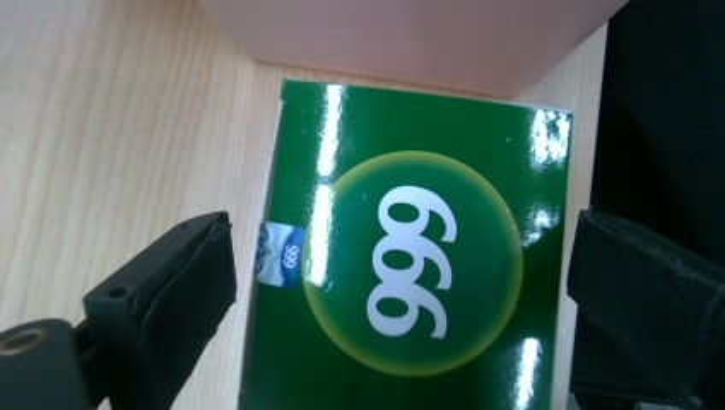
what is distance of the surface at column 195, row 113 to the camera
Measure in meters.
That's 0.173 meters.

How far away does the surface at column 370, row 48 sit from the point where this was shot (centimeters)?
Around 14.6 centimeters.

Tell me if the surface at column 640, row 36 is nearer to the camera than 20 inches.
yes

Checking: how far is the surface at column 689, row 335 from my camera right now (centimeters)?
It's roughly 6.2 centimeters from the lens.

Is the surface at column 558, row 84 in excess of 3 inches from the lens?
yes

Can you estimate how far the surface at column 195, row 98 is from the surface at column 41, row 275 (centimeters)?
Roughly 10.7 centimeters in a straight line.

